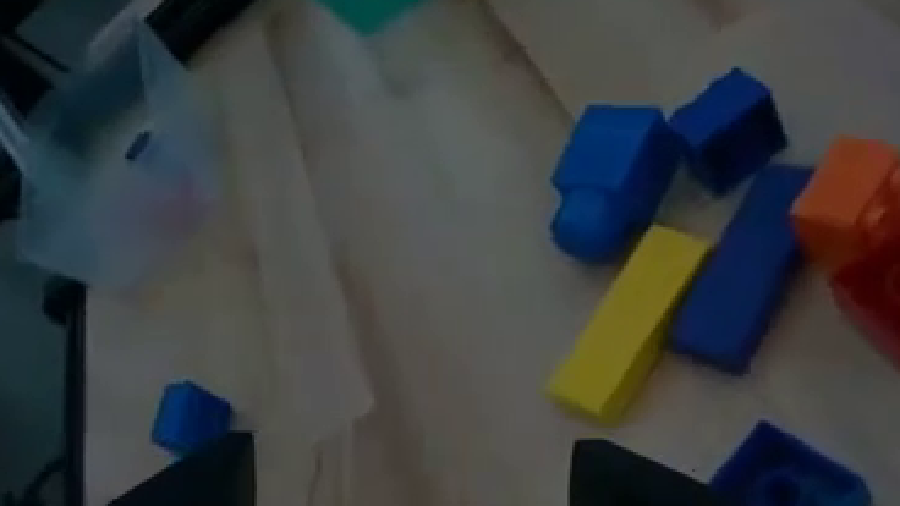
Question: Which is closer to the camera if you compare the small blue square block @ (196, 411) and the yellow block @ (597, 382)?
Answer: the yellow block

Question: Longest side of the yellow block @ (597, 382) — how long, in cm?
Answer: 8 centimetres

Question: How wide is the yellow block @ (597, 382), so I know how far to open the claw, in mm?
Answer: 25 millimetres

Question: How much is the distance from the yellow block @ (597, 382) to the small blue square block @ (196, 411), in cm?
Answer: 20 centimetres

